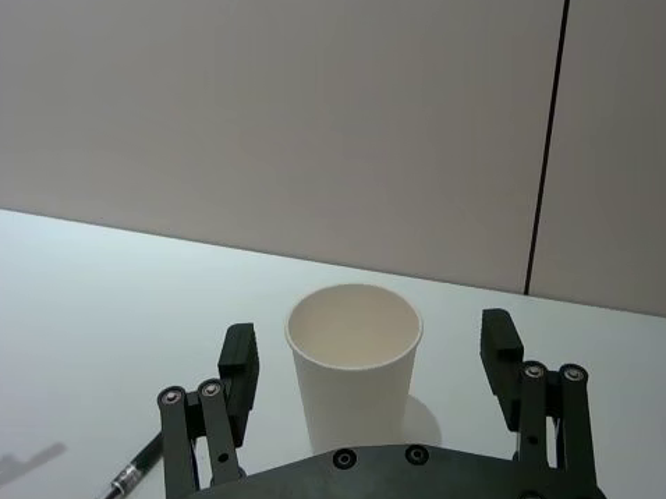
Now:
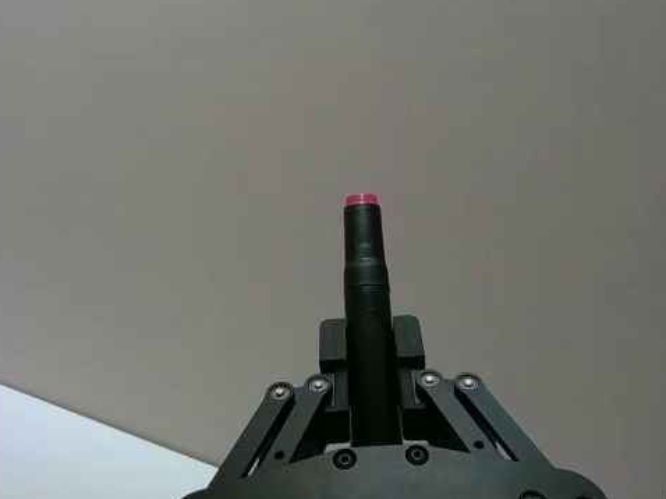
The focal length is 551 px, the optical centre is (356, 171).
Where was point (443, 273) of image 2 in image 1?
[393, 88]
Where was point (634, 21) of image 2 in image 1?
out of view
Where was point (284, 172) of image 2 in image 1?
[269, 32]
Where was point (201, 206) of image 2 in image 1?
[211, 67]
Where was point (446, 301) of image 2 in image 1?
[397, 107]
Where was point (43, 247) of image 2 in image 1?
[94, 116]
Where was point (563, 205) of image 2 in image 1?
[467, 29]
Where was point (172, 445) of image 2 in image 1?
[224, 237]
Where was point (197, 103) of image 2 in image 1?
out of view
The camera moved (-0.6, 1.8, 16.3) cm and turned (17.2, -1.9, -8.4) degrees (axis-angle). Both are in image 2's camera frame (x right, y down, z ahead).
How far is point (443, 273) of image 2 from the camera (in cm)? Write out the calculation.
In image 1: (393, 88)
Lens distortion: small
Corrected for the turn = (393, 88) rotated by (-17.2, 1.9, 8.4) degrees = (411, 262)
Shift in x = 411 - 443 = -32 px
Pixels from centre = 411 - 356 = 55 px
Depth = (focal length * move right - pixels from centre * move ahead) / shift = (551 * (-0.6) - 55 * 16.3) / (-32) = (-330.6 - 896.5) / (-32) = -1227.1 / (-32) = 38.3 cm
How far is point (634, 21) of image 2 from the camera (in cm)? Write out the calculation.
In image 1: out of view, so can't triangulate
Estimated depth ~ 31.7 cm
